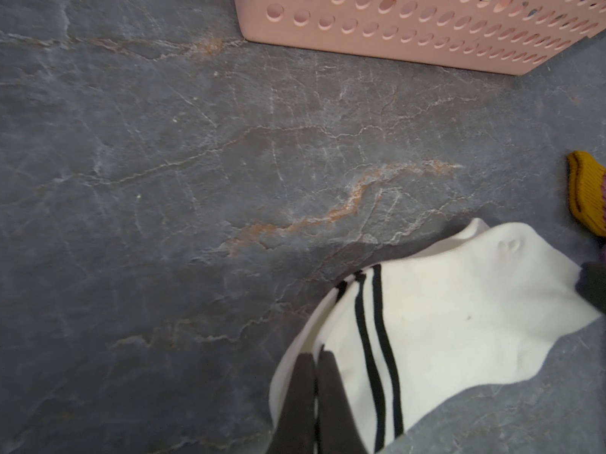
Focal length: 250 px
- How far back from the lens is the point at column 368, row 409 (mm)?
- About 117 mm.
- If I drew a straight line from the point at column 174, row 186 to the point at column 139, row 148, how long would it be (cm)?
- The distance is about 2.2 cm.
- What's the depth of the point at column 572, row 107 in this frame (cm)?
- 27.1 cm, roughly.
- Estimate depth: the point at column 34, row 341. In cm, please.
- Depth: 9.6 cm.
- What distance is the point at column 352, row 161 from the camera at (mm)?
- About 158 mm from the camera.
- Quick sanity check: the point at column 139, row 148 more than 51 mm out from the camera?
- Yes
